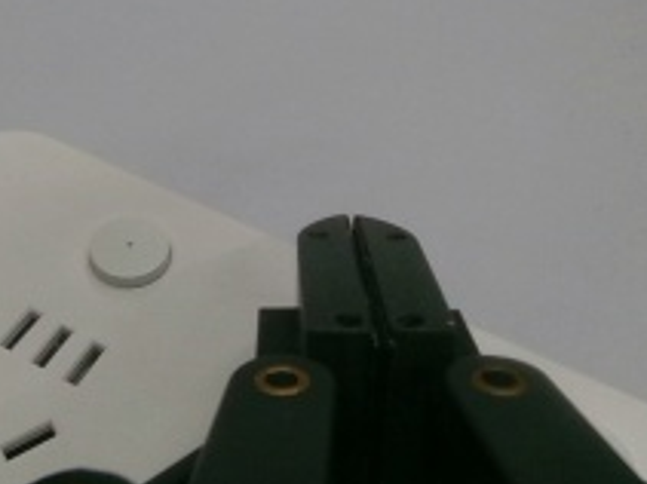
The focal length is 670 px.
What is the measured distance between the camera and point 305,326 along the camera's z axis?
0.078 meters

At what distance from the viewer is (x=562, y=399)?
7.0 cm

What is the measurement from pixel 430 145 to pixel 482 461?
0.465 feet

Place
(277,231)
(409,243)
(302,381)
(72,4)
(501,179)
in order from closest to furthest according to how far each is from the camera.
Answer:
(302,381) < (409,243) < (277,231) < (501,179) < (72,4)

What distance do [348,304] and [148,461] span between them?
1.58 inches

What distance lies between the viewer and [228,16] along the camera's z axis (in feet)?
0.723

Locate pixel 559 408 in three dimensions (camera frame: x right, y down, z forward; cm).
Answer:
(2.4, 1.7, 6.8)

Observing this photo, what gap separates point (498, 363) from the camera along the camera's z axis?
0.248 feet

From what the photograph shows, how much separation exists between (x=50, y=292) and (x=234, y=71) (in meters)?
0.112

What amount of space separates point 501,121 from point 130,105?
0.364 ft

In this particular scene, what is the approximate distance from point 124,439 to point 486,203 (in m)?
0.120

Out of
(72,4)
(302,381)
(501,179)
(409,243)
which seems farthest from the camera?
(72,4)

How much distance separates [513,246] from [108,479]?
0.446 feet

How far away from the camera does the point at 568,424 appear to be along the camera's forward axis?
2.61 inches

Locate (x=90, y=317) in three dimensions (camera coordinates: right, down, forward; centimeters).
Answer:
(-3.9, 1.3, 10.9)

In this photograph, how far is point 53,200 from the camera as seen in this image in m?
0.123

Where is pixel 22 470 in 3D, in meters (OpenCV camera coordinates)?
(-0.043, 0.033, 0.093)

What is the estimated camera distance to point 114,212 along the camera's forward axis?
0.124m

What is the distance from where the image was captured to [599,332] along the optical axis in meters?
0.162

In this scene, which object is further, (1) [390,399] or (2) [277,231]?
(2) [277,231]

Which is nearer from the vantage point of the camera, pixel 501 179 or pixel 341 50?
pixel 501 179

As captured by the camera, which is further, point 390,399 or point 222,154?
point 222,154

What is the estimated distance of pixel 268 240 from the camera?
4.92 inches
